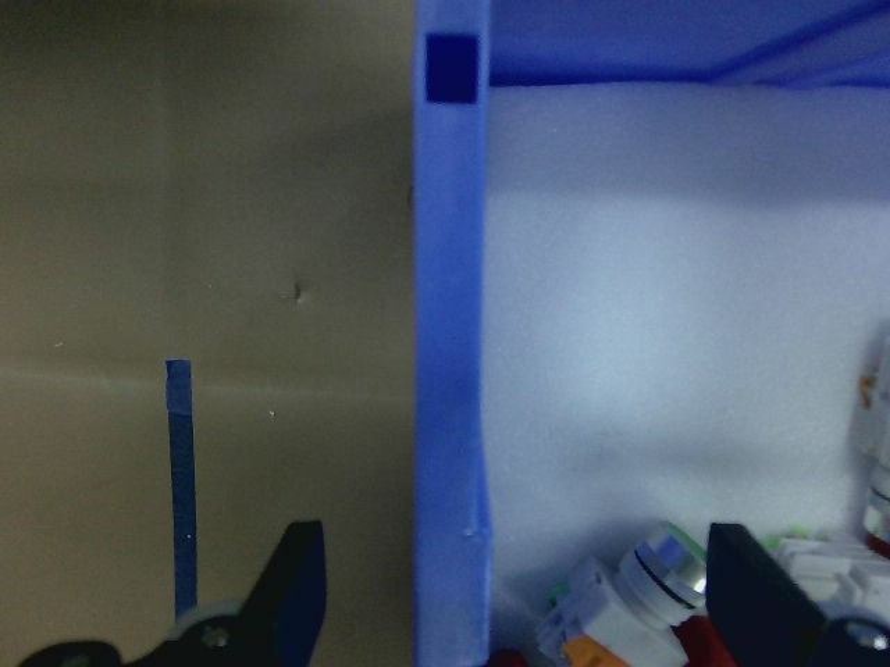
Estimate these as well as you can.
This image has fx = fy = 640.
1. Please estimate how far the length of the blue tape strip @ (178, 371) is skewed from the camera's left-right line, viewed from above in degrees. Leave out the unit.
87
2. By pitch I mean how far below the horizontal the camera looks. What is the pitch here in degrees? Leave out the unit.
78
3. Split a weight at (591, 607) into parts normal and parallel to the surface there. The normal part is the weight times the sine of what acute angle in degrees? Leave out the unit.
7
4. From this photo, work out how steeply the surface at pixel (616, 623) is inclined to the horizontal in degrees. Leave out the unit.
3
